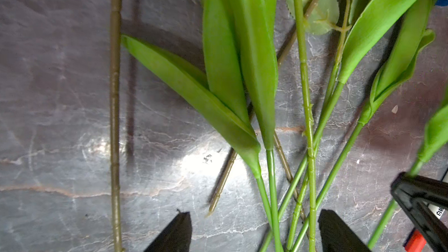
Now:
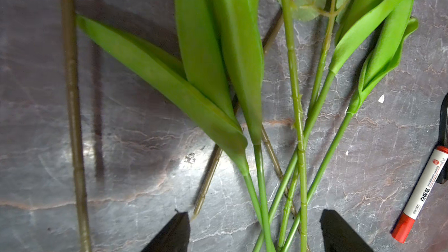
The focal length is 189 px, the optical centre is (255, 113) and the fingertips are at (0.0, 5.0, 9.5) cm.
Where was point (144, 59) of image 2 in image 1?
[173, 71]
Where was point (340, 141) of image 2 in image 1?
[351, 149]
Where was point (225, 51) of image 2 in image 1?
[243, 64]
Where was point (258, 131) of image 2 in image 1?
[270, 136]
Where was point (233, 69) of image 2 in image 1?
[250, 81]
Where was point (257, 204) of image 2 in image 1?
[268, 206]
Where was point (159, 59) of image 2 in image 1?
[186, 71]
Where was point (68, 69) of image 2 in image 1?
[112, 79]
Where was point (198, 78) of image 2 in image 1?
[219, 89]
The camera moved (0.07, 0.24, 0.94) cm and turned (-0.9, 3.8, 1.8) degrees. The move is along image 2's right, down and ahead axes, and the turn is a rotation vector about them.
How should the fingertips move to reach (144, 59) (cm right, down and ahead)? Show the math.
In image 1: (173, 71)
Lens distortion: small
With the camera's turn undone = (173, 71) rotated by (0.9, -3.8, -1.8) degrees = (156, 69)
Disparity in x = 156 - 144 = 12 px
Pixels from centre = 156 - 255 = -99 px
Depth = (focal length * move right - pixels from centre * move ahead) / disparity = (189 * 0.07 - (-99) * 0.94) / 12 = (13.23 - (-93.06)) / 12 = 106.29 / 12 = 8.9 cm
Right of the camera = (x - centre x) * depth / focal length = (144 - 255) * 8.9 / 189 = -5.2 cm
Down from the camera = (y - centre y) * depth / focal length = (59 - 113) * 8.9 / 189 = -2.5 cm
Offset = (right, down, depth) - fingertips = (-5.2, -2.5, 8.9) - (0.0, 5.0, 9.5) = (-5.2, -7.5, -0.6) cm
Between the fingers? no
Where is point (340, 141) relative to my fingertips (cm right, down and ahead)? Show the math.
In image 1: (351, 149)
Lens distortion: small
With the camera's turn undone = (351, 149) rotated by (0.9, -3.8, -1.8) degrees = (336, 142)
Disparity in x = 336 - 340 = -4 px, too small to triangulate
Depth by eye ≈ 18.4 cm
Right of the camera ≈ 8.2 cm
Down from the camera ≈ 2.5 cm
Offset = (right, down, depth) - fingertips = (8.2, 2.5, 18.4) - (0.0, 5.0, 9.5) = (8.2, -2.5, 8.9) cm
Between the fingers? no
